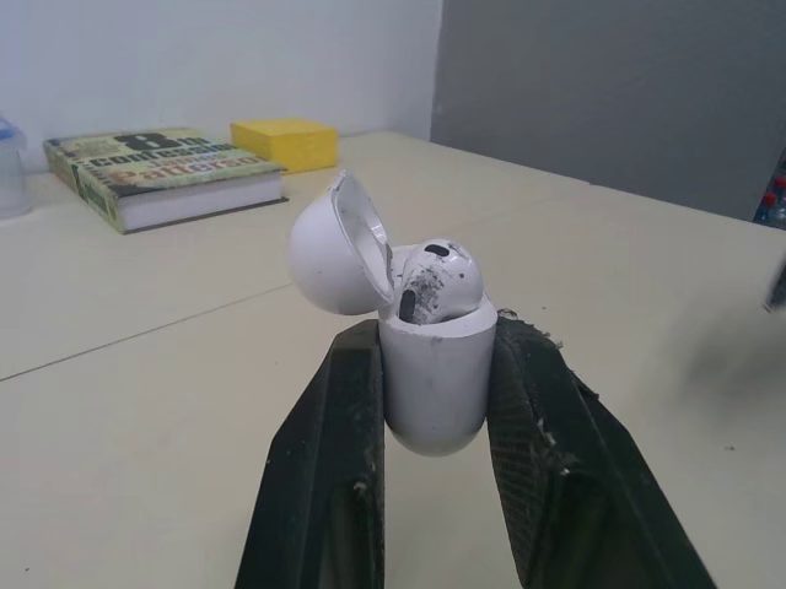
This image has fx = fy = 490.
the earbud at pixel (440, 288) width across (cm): 1.3
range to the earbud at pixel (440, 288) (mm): 76
